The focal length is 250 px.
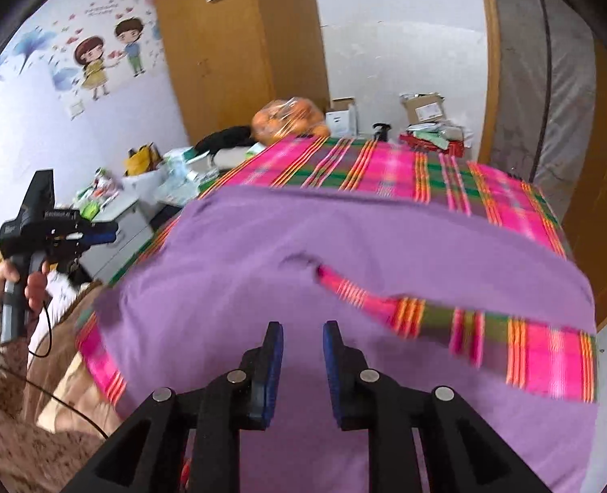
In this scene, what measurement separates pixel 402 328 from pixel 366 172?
0.349 metres

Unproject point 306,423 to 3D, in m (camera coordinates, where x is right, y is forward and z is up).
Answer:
(0.003, 0.168, -0.147)

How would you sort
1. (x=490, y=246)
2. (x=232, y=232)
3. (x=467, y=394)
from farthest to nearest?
(x=232, y=232) > (x=490, y=246) > (x=467, y=394)

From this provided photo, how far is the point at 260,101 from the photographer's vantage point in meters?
1.032

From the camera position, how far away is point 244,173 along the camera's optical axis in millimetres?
547

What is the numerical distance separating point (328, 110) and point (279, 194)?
125.5cm

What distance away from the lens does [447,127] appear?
0.942 metres

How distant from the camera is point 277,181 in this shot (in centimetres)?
49.1

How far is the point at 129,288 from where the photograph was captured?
300mm

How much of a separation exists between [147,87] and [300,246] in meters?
1.623

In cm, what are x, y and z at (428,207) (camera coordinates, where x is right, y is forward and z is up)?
(18.7, 33.5, 6.1)

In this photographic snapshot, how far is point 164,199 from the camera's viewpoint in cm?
82.8

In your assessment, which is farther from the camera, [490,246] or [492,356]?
[490,246]

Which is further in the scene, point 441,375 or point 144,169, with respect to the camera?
point 144,169

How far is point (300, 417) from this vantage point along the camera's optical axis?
17.2 cm

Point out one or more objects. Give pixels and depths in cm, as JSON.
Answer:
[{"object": "worktop", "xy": [387, 170], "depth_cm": 47.8}, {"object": "purple garment", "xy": [265, 243], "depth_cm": 32.7}]

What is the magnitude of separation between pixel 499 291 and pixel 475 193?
0.253 metres

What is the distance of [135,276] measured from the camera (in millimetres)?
318
